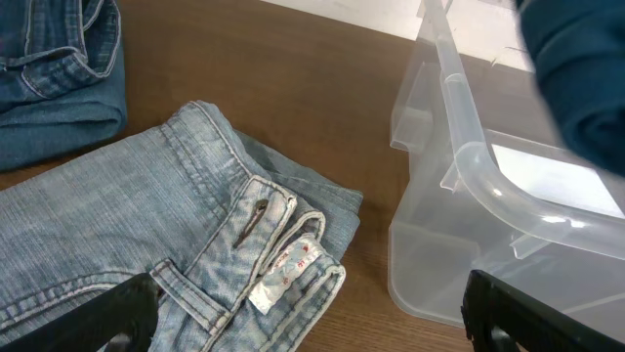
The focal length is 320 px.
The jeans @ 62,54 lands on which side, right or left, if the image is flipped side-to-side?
right
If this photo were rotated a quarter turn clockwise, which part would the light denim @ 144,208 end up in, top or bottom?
top
